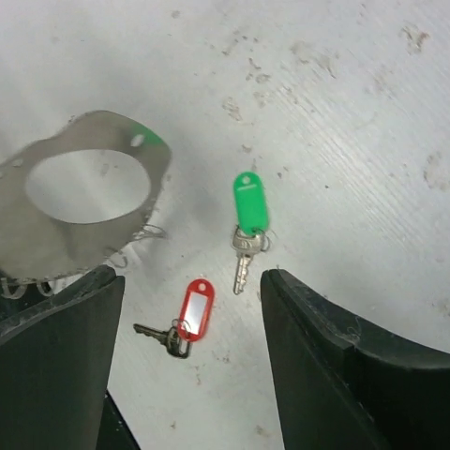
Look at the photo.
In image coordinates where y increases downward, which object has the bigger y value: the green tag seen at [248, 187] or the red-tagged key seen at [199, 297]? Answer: the red-tagged key
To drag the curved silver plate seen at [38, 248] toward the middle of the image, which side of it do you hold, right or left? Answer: right
